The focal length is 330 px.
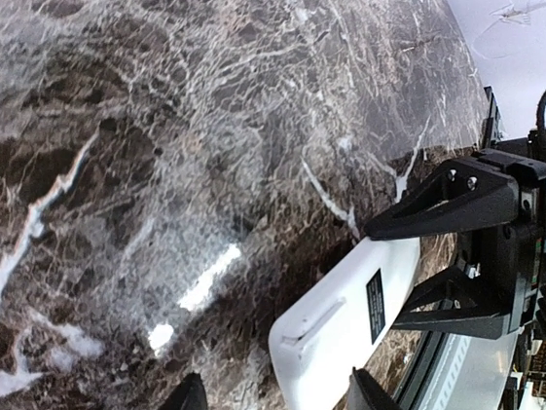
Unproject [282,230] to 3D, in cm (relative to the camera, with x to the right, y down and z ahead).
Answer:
(0.4, 1.1, 15.0)

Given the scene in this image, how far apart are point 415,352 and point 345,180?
0.505 ft

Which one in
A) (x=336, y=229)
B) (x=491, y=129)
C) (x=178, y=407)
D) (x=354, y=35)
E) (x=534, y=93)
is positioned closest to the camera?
(x=178, y=407)

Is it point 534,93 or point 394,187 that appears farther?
point 534,93

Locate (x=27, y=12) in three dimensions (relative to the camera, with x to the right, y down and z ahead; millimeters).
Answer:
(-86, -68, 82)

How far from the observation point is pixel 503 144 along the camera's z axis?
1.301 ft

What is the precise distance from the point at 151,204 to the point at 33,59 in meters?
0.07

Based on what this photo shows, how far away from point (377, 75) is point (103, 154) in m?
0.19

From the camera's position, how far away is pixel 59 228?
90 mm

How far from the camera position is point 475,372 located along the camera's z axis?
344 mm

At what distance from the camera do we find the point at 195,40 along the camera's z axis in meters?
0.13

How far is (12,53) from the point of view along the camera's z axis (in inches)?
3.14

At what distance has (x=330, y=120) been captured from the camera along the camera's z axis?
0.18 meters

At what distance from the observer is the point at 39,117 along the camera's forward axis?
0.09 meters

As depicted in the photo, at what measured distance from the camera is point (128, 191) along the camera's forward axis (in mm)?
107

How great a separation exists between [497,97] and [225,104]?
25.04 inches

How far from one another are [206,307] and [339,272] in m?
0.06

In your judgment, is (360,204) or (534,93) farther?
(534,93)

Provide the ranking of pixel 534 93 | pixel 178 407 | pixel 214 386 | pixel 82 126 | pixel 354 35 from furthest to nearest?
1. pixel 534 93
2. pixel 354 35
3. pixel 214 386
4. pixel 82 126
5. pixel 178 407

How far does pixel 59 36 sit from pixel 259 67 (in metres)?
0.09

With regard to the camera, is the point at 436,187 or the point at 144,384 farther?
the point at 436,187

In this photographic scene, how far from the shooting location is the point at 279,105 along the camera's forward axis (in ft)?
0.51

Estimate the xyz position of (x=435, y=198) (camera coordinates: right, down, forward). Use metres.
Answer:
(0.095, -0.004, 0.179)
